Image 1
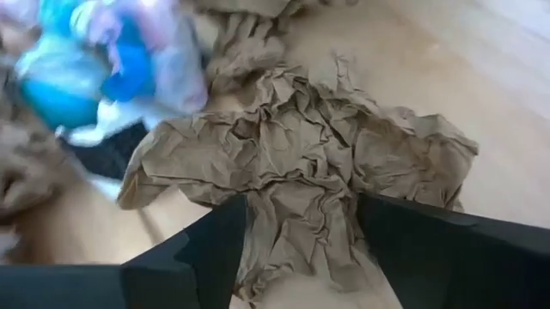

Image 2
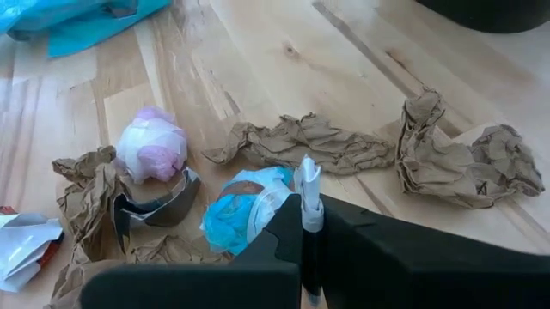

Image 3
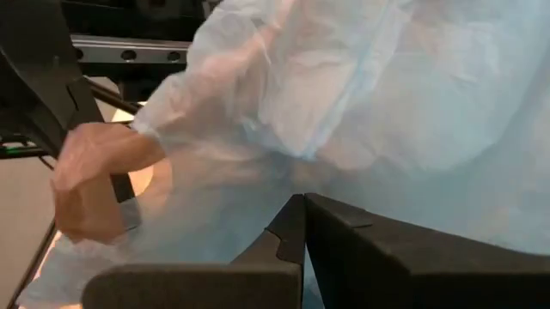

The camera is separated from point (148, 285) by 4 cm.
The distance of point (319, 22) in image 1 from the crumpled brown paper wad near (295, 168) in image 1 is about 8 cm.
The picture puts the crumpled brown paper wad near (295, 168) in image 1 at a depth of 11 cm.
